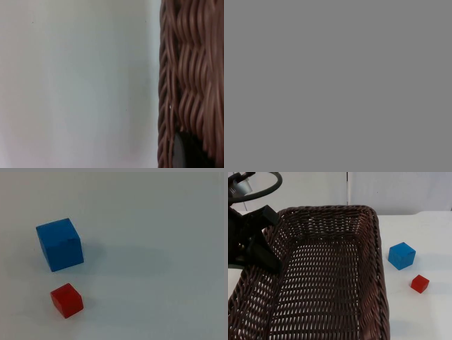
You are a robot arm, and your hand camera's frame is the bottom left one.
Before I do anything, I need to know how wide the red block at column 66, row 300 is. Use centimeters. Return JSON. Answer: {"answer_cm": 3.6}
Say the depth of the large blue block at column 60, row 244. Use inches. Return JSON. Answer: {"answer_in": 19.5}
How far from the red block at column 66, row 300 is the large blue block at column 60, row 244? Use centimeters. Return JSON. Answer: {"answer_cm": 8.4}
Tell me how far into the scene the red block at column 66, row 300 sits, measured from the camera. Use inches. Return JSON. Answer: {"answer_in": 18.1}
